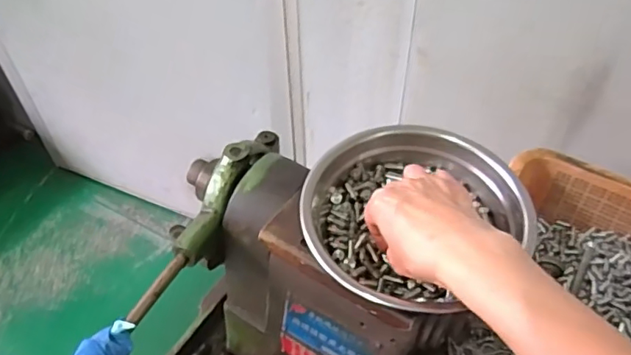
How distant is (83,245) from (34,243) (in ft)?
0.519

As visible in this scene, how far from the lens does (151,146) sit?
5.757 feet

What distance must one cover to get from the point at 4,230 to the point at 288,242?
5.176 feet

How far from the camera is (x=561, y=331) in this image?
0.876ft

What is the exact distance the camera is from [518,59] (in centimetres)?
80.7

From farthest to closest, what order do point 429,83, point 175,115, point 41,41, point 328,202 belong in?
point 175,115, point 41,41, point 429,83, point 328,202

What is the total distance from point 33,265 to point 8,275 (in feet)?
0.231

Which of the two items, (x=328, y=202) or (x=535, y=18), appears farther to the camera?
(x=535, y=18)

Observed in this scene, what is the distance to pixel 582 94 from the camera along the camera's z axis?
0.781 meters

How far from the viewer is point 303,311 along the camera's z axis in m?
0.528

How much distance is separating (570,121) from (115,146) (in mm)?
1378

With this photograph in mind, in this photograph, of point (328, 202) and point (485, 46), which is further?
point (485, 46)

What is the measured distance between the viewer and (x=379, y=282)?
0.430m

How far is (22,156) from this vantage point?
1.906m

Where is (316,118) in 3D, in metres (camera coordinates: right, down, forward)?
(0.002, -0.117, 1.100)

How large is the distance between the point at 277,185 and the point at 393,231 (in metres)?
0.182

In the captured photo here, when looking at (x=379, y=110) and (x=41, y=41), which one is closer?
(x=379, y=110)

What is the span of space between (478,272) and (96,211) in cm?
166.3

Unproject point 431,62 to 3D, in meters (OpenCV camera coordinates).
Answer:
(0.179, -0.177, 0.850)

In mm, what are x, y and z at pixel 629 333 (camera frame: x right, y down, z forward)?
(363, 180, 636)

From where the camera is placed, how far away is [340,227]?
1.464 ft

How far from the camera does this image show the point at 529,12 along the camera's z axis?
771 mm

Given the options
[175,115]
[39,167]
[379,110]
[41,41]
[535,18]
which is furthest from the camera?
[39,167]
